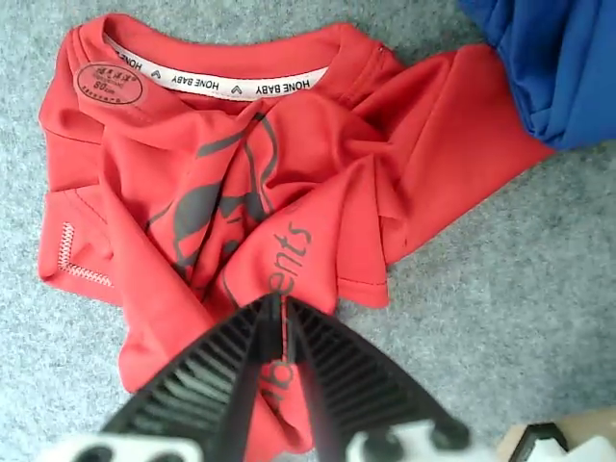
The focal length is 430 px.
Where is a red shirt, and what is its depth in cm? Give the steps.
Pixel: (240, 192)
Opposite edges: (43, 228), (504, 73)
Span in pixels = sqrt((504 - 43)^2 + (228 - 73)^2) = 486 px
Real span: about 24.6 cm
Depth = focal length * real span / span in pixels = 430 * 24.6 / 486 = 21.8 cm
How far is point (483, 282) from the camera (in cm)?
22.0
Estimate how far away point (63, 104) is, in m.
0.210
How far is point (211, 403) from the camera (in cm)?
8.5
